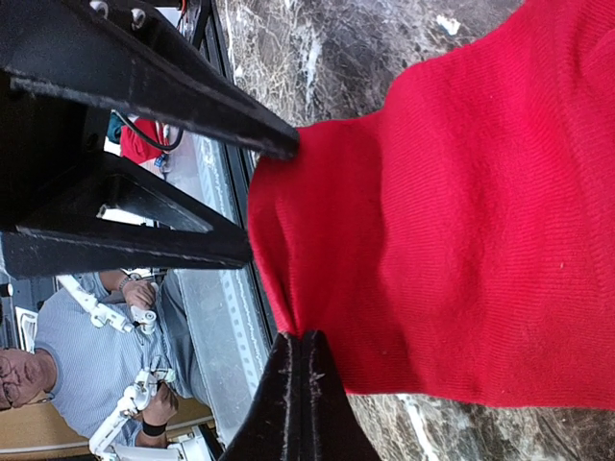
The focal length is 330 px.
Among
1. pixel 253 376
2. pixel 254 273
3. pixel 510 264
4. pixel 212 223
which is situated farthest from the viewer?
pixel 253 376

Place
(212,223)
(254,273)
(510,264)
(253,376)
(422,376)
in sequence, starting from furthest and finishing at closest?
1. (253,376)
2. (254,273)
3. (212,223)
4. (422,376)
5. (510,264)

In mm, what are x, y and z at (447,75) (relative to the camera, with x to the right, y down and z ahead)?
(33, -35, 62)

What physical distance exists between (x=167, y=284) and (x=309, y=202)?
3.049 ft

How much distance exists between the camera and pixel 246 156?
19.7cm

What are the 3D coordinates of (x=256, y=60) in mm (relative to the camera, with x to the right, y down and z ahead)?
(-24, -96, 168)

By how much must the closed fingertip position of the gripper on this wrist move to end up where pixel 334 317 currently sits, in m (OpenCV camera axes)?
(0.009, -0.007, 0.006)

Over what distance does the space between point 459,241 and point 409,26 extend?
0.194 ft

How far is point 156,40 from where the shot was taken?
8.3cm

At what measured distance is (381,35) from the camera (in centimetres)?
8.5

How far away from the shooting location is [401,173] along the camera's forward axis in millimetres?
79

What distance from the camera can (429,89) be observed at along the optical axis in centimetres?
6.5

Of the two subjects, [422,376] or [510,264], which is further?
[422,376]

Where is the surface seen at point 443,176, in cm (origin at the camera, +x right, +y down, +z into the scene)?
(3.2, -1.2, 6.7)

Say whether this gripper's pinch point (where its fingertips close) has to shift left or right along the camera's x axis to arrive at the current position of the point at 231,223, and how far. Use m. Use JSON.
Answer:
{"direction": "left", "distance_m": 0.023}

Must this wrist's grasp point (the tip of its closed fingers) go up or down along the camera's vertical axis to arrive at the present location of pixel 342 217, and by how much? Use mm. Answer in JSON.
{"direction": "up", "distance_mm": 34}

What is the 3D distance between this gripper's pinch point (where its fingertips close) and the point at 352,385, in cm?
1.8

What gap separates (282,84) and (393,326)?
0.118 metres

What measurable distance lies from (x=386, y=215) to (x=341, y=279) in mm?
21

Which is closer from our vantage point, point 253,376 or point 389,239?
point 389,239

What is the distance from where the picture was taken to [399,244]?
0.082m

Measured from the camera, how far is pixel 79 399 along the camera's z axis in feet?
2.642

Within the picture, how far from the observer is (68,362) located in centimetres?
82.1

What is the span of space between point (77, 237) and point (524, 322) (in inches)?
4.22

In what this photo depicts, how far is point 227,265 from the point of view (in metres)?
0.094
